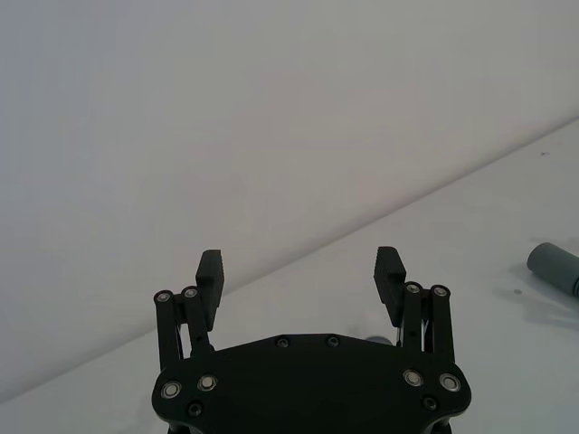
Compared with the point at (417, 356), the point at (448, 26) is farther from the lens by 0.330 m.
Weighing the point at (346, 15) against the point at (139, 16) for camera distance, the nearer is the point at (139, 16).
In the real scene, the point at (346, 15) and the point at (84, 214) are separated by 0.346 m, point to point.
The point at (436, 163) sits 0.554 m from the camera.
The depth of the point at (84, 214) is 0.363 m.
The point at (471, 347) lies at roughly 0.287 m from the camera.
